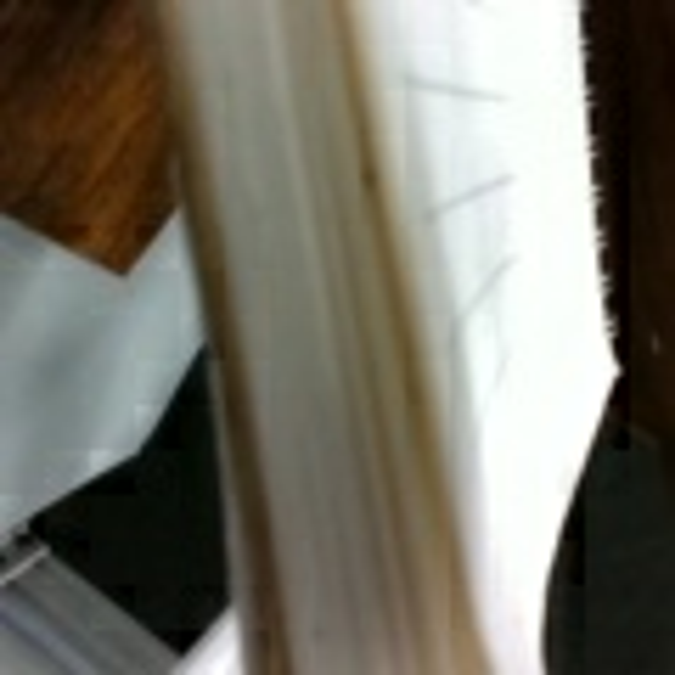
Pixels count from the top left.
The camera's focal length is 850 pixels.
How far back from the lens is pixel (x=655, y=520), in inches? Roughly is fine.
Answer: around 24in
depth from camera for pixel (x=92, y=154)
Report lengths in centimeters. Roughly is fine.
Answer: around 30cm
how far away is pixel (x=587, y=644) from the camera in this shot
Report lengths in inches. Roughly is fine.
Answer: around 25in
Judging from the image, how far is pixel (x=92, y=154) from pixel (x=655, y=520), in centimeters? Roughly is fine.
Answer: around 47cm
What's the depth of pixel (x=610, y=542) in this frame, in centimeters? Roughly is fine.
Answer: around 62cm
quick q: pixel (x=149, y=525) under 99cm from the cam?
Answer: yes
